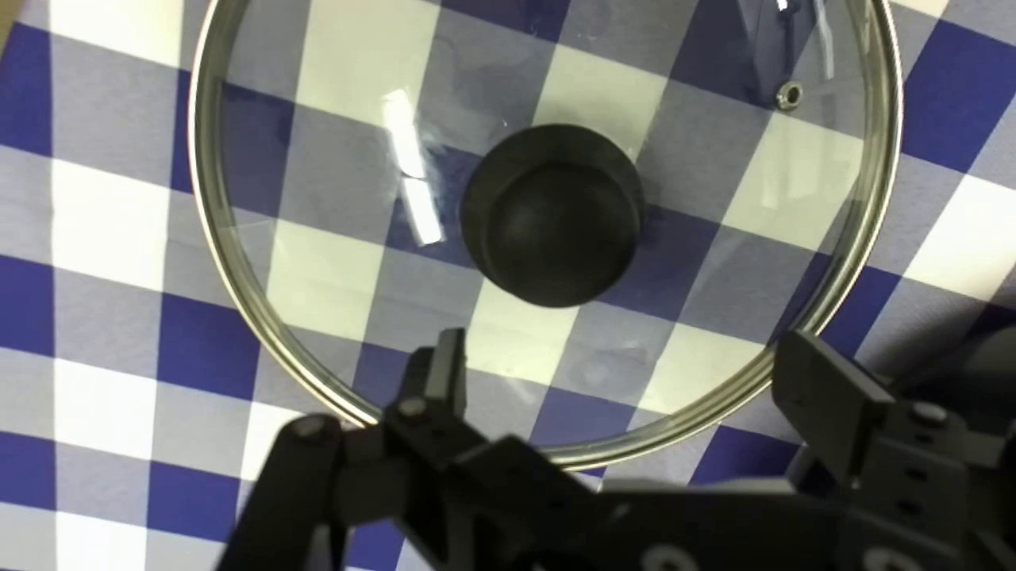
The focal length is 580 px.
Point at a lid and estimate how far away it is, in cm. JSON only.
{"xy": [693, 212], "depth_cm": 21.9}
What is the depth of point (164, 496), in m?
0.273
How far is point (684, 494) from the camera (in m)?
0.097
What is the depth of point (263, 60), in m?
0.196
